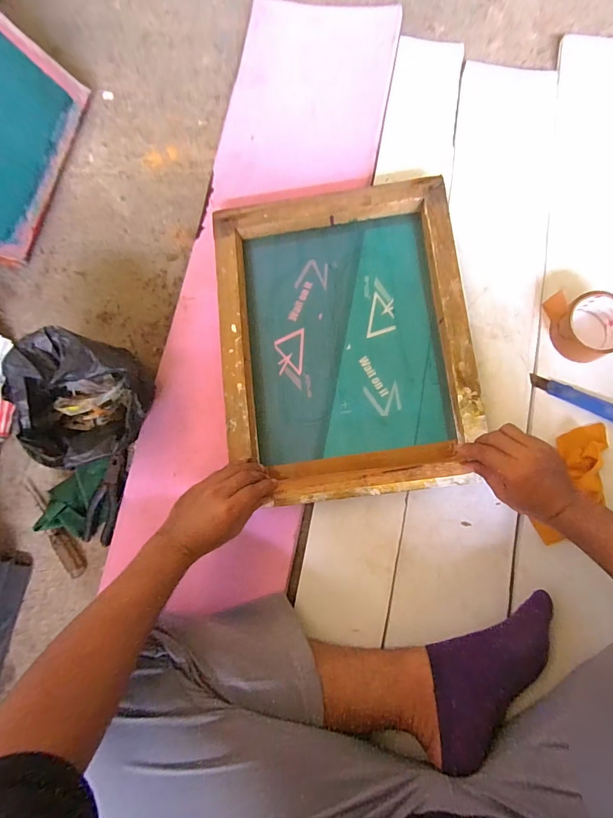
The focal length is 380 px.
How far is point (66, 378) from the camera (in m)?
0.48
